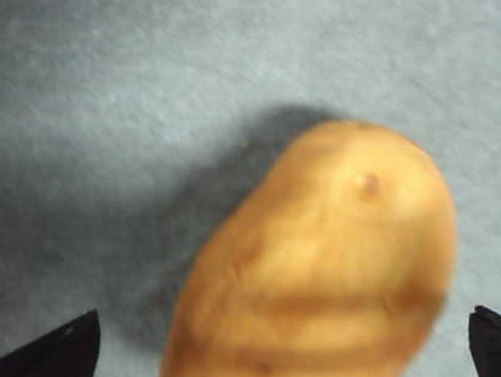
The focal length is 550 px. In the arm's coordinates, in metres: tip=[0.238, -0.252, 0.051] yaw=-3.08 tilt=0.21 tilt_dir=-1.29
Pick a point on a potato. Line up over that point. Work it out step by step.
Potato: at (314, 290)
Where the gripper would land: (286, 327)
Offset right in the image ~ 0.007 m
Offset up in the image ~ 0.013 m
Image right, in the arm's axes = (cos(yaw), sin(yaw)) = (cos(-3.08), sin(-3.08)) = (-0.998, -0.062)
Image up, in the arm's axes = (-sin(yaw), cos(yaw)) = (0.062, -0.998)
Move = offset right * image right + offset up * image up = 0.007 * (-0.998, -0.062) + 0.013 * (0.062, -0.998) = (-0.006, -0.013) m
Target = tip + move = (0.238, -0.252) + (-0.006, -0.013) = (0.232, -0.265) m
Distance to move = sqrt((-0.006)**2 + (-0.013)**2) = 0.014 m
Already lined up (within 0.02 m)? 0.014 < 0.02, so yes
